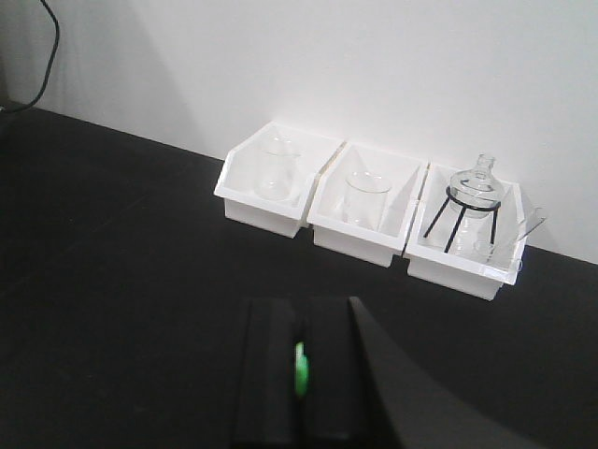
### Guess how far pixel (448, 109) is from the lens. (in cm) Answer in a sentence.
Pixel (448, 109) lies at roughly 79.5cm from the camera.

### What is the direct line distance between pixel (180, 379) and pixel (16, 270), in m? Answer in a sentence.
The straight-line distance between pixel (180, 379) and pixel (16, 270) is 0.287m.

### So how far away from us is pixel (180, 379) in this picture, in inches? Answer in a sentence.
The camera is separated from pixel (180, 379) by 19.8in.

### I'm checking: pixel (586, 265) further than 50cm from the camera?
Yes.

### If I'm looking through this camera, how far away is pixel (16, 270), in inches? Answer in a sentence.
The range from the camera to pixel (16, 270) is 24.1in.

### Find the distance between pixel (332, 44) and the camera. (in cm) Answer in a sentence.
In camera coordinates, pixel (332, 44) has a depth of 81.0cm.

